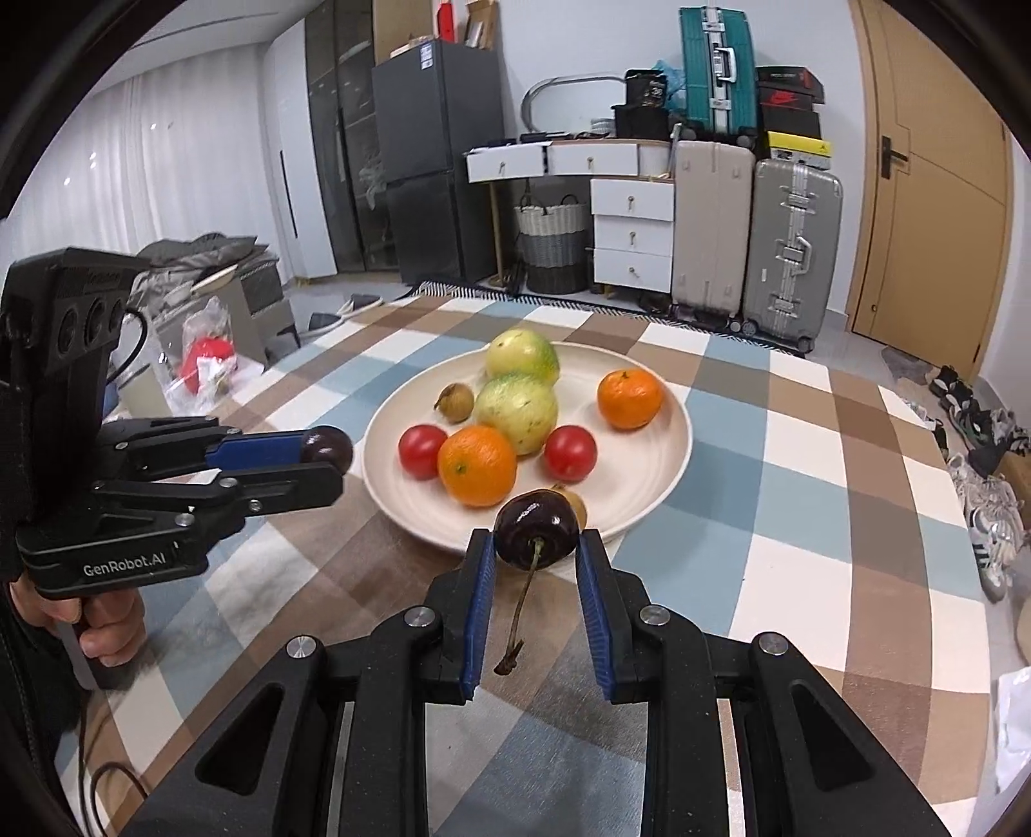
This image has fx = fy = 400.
Jaw opening for the red tomato located at (571, 449)?
About 3.0 centimeters.

What is the true 3D distance from the red tomato located at (571, 449) to the cream round ceramic plate located at (638, 469)?
Looks like 4.8 centimeters.

If I'm looking through this camera, how far away is the cream round ceramic plate?
Around 23.5 centimeters.

